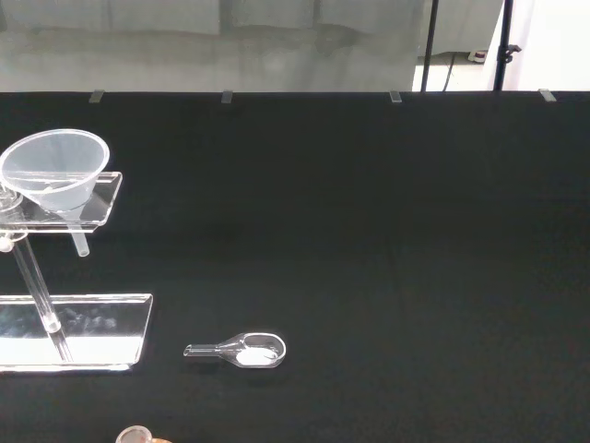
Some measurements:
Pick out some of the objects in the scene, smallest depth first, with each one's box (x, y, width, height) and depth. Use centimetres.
clear plastic funnel: [0, 129, 110, 83], 52.0 cm
clear plastic funnel: [183, 332, 103, 36], 59.7 cm
clear acrylic stand: [0, 138, 152, 234], 61.9 cm
black metal pole: [493, 0, 20, 91], 134.8 cm

